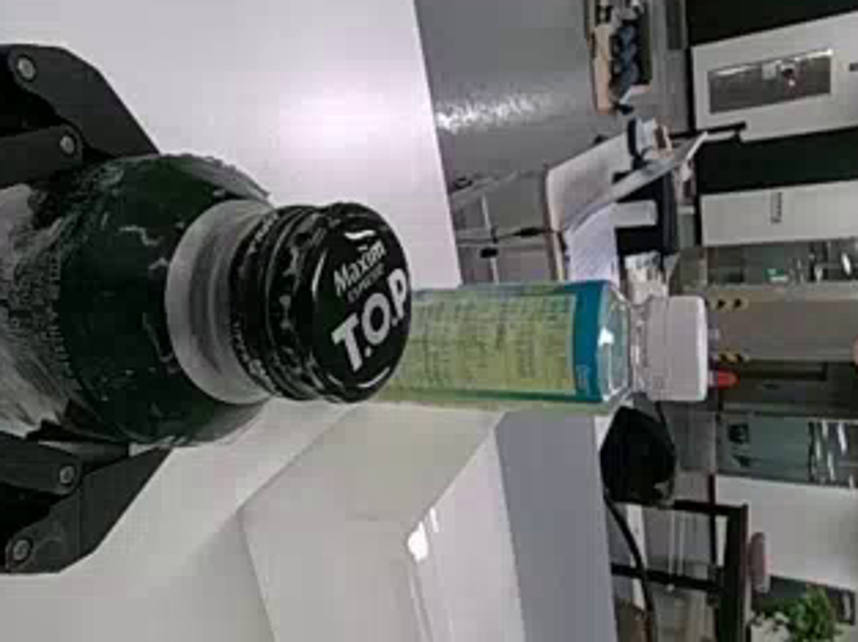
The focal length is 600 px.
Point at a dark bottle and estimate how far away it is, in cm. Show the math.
Position in the image: (174, 256)
Endpoints: (168, 157), (168, 443)
Size in pixels = 443 - 157 = 286 px
Real size ≈ 5.9 cm
Depth = focal length · real size / size in pixels = 600 · 5.9 / 286 = 12.4 cm
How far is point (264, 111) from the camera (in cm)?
27.8
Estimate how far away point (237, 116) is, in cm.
26.2
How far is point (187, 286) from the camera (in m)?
0.112
